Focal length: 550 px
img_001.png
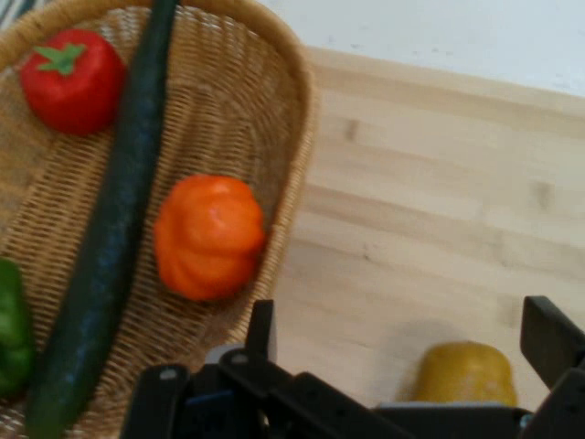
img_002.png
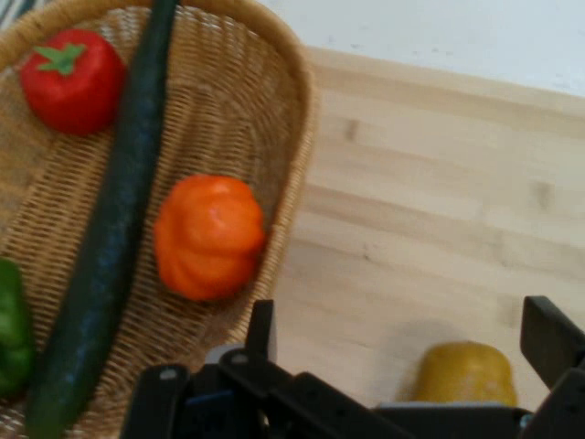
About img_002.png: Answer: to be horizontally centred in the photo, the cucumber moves right.
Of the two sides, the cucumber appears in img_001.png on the left.
